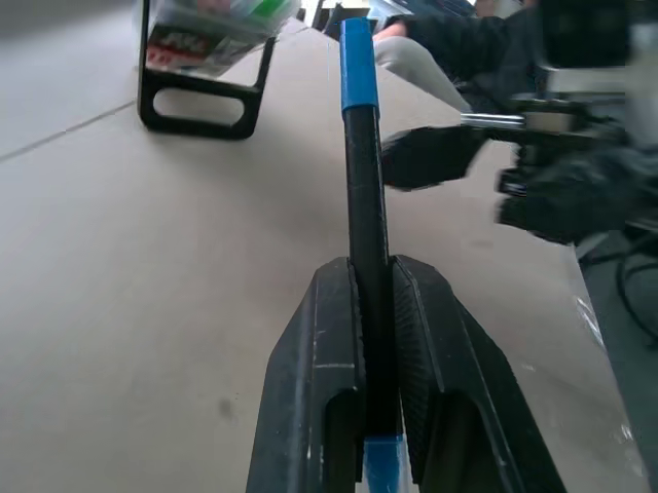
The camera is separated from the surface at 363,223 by 93 millimetres.
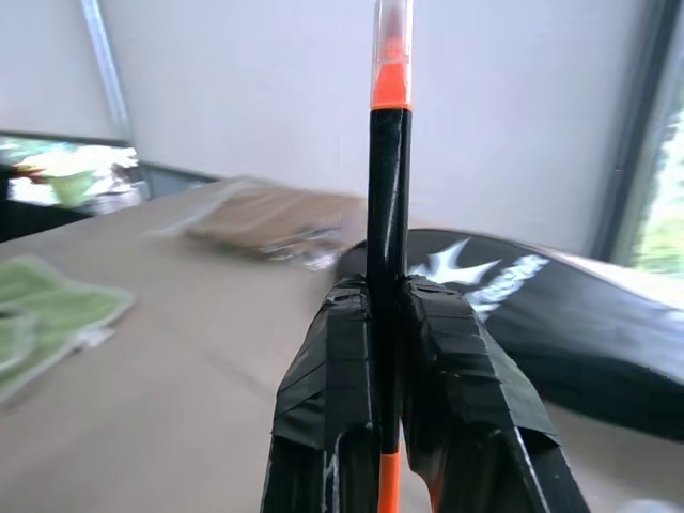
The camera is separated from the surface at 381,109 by 92 millimetres.
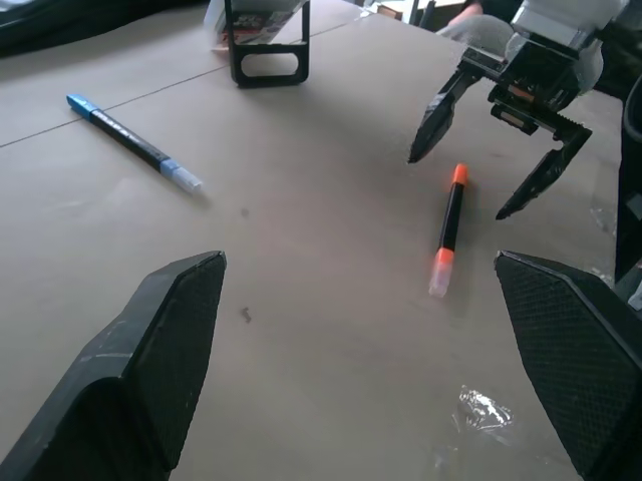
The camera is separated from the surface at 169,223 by 228 millimetres.
